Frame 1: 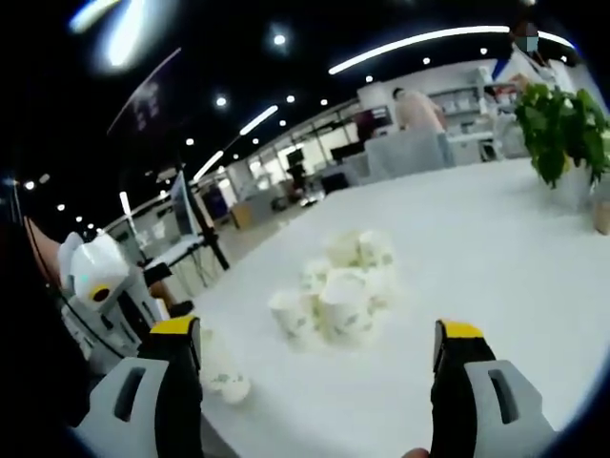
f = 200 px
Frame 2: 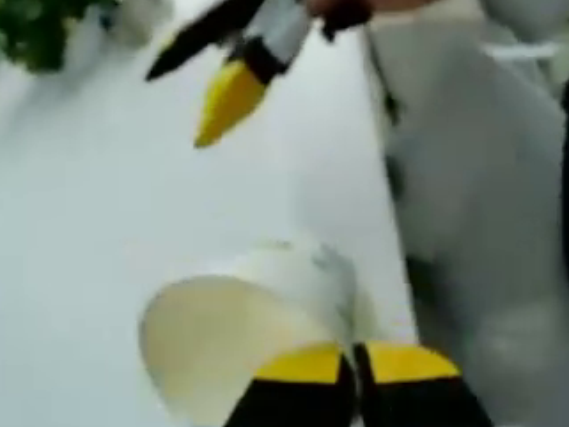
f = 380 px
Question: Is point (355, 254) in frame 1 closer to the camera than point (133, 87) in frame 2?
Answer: Yes.

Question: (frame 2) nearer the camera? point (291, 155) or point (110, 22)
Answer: point (291, 155)

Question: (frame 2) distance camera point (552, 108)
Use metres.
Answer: 0.2

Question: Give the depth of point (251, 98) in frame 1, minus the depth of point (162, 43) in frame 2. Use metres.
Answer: 2.6

